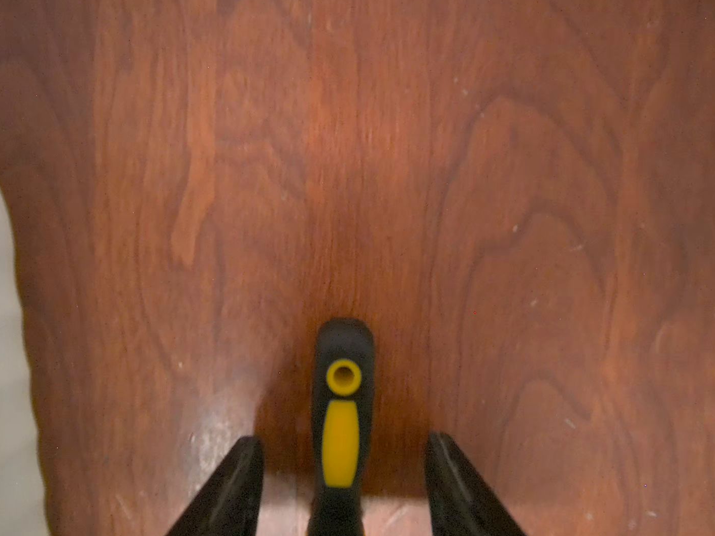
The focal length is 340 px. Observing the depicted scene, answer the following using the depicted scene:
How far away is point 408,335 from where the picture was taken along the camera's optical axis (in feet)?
0.313

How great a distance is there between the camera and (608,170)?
0.094 m

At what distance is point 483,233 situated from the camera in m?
0.094

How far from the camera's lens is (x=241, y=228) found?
0.298 feet

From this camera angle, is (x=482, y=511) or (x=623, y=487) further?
(x=623, y=487)

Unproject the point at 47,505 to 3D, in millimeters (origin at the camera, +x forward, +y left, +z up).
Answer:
(96, 89, -64)

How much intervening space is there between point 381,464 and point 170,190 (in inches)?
3.60

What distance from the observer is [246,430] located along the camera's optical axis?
96mm

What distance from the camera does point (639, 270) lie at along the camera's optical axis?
0.317ft

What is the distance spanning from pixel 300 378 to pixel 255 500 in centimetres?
3.1

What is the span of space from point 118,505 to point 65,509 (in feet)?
0.049

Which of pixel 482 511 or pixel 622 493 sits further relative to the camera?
pixel 622 493

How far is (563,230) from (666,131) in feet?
0.119

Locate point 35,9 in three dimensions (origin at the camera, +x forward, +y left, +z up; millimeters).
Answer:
(84, 82, 61)

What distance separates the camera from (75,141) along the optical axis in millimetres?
87

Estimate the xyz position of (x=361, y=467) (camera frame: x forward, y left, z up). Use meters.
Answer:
(0.086, -0.001, -0.046)

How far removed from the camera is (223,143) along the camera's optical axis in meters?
0.089

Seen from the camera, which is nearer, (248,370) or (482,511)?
(482,511)

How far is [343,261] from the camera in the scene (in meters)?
0.093

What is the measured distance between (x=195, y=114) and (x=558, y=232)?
10.1 centimetres

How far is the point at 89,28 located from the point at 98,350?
0.258 ft
